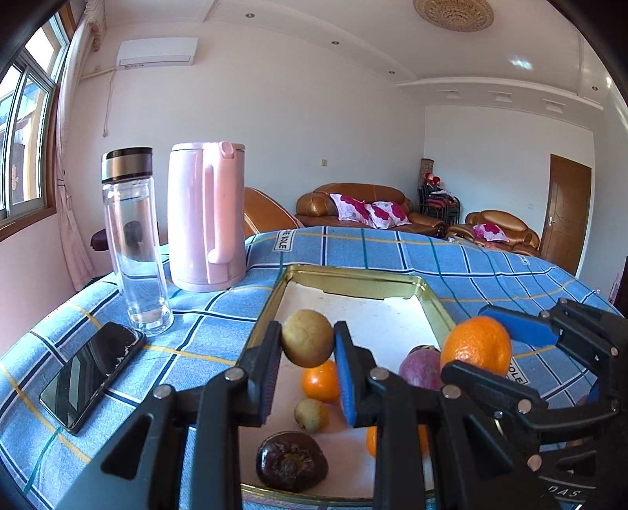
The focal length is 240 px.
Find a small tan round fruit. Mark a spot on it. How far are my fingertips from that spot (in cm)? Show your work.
Where the fingertips would meet: at (306, 330), depth ≈ 13.1 cm
Small tan round fruit: at (306, 332), depth ≈ 10.6 cm
Forward = object depth - fingertip depth = 10.6 - 13.1 = -2.5 cm
Right of the fingertips ≈ 0.0 cm
Down from the fingertips ≈ -0.6 cm
Straight-line distance = sqrt(forward^2 + right^2 + down^2) = sqrt((-2.5)^2 + 0.0^2 + (-0.6)^2) = 2.6 cm
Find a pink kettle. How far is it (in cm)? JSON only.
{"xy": [206, 174], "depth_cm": 27.4}
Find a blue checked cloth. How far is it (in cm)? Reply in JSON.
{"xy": [210, 330], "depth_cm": 25.9}
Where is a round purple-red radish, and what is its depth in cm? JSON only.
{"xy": [419, 369], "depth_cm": 15.7}
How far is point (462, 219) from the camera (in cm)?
363.0
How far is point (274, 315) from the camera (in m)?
0.27
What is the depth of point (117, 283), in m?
0.21
